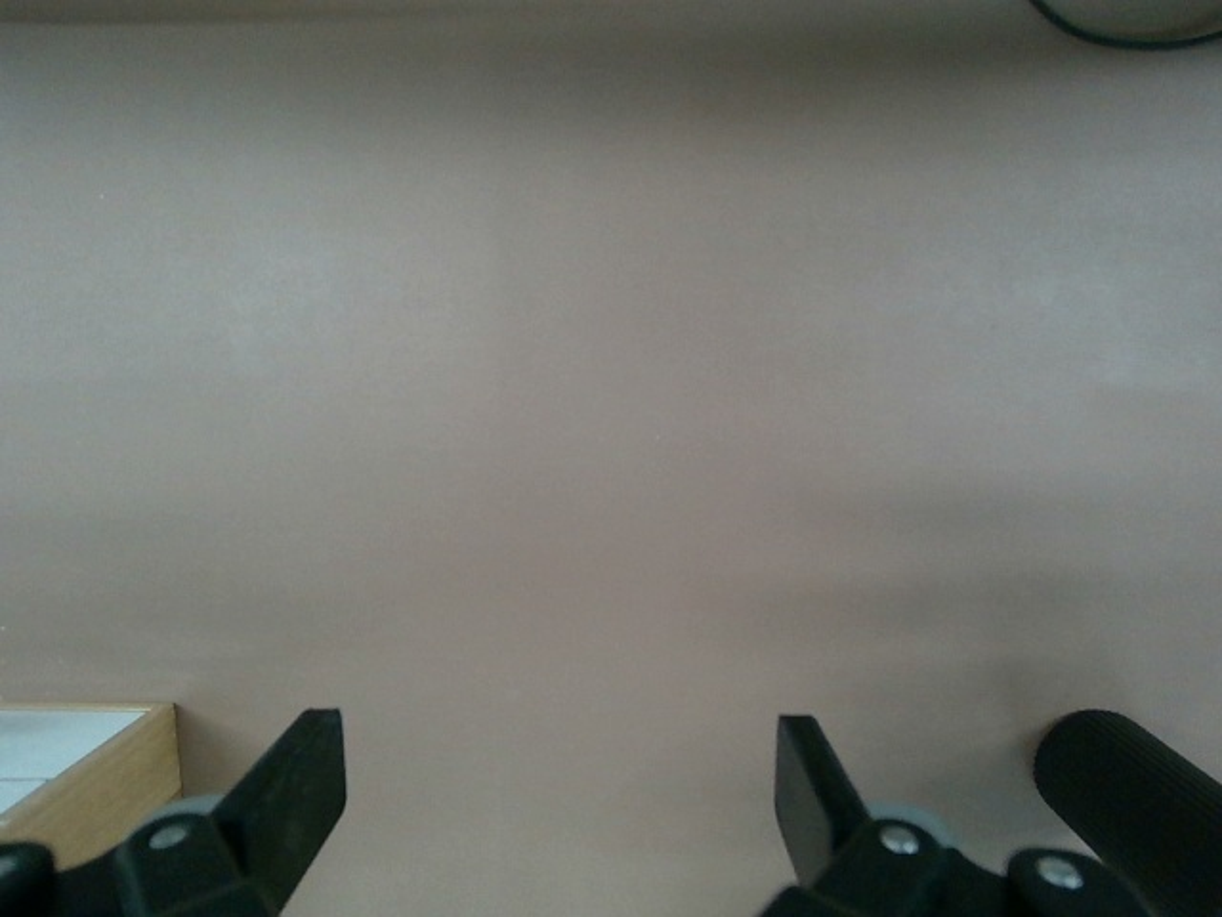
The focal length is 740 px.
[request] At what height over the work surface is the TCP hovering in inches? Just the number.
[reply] 16.3
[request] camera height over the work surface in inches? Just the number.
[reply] 22.4
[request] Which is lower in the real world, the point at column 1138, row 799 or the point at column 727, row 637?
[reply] point at column 727, row 637
